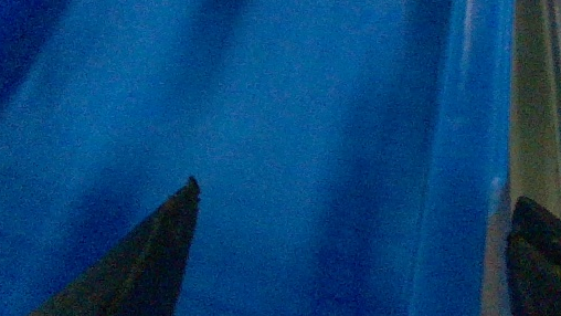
In the left-right direction, how far is the large bright-blue plastic crate near 273,99 from the fingers, in cm?
Left 3.3 cm

Tell me how much farther the gripper must advance to line up with the large bright-blue plastic crate near 273,99. Use cm.
19.3 cm

